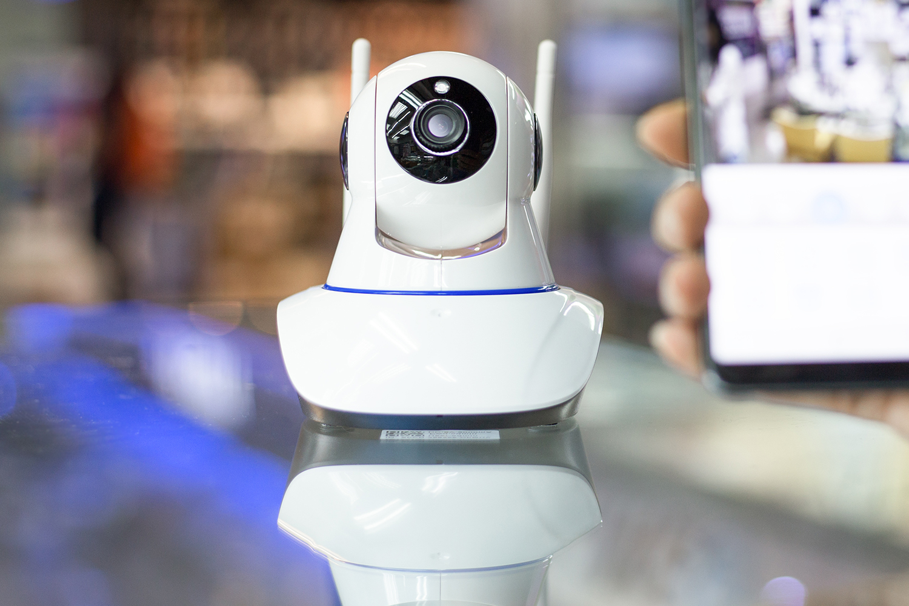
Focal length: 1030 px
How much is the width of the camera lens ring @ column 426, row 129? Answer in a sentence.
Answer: A gripper closing on the camera lens ring @ column 426, row 129 needs an opening of about 0.019 metres.
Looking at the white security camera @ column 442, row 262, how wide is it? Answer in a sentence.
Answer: To fit around the white security camera @ column 442, row 262, the fingers should spread 0.102 metres.
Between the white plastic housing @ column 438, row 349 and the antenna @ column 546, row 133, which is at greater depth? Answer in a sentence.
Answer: Ranking the white plastic housing @ column 438, row 349 and the antenna @ column 546, row 133 by depth, the farther comes out as the antenna.
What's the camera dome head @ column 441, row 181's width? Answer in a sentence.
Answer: Measured across, the camera dome head @ column 441, row 181 comes to 0.065 metres.
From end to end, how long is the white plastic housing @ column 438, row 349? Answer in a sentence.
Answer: From one end to the other, the white plastic housing @ column 438, row 349 is roughly 0.095 metres.
